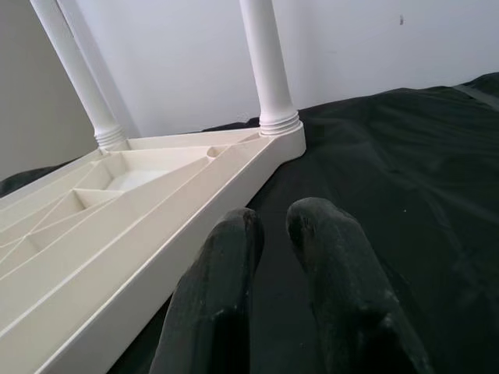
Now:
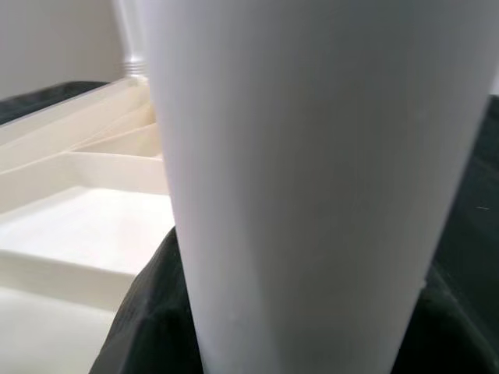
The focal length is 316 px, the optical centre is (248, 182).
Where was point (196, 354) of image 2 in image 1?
out of view
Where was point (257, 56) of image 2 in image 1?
out of view
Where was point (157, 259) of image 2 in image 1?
on the gripper
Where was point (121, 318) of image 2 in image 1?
on the gripper
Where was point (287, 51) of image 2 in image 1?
out of view
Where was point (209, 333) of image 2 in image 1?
out of view
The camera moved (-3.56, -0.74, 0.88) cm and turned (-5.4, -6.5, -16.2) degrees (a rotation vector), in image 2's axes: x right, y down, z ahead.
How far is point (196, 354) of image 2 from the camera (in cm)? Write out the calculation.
In image 1: out of view, so can't triangulate
Depth ≈ 6.0 cm
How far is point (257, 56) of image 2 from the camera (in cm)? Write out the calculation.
In image 1: out of view, so can't triangulate
Depth ≈ 4.1 cm
